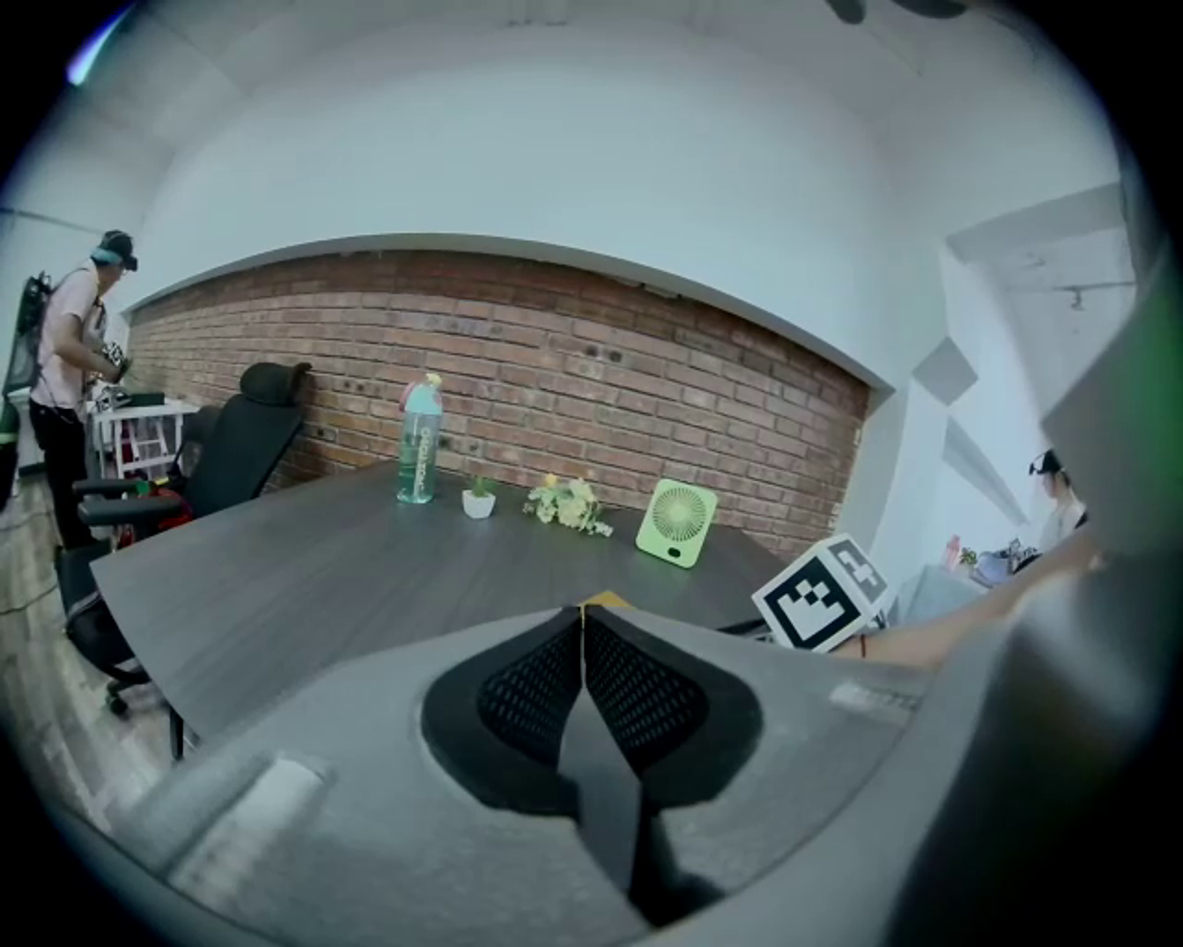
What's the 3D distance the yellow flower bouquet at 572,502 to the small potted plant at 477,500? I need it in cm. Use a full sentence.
The estimated distance from the small potted plant at 477,500 to the yellow flower bouquet at 572,502 is 20 centimeters.
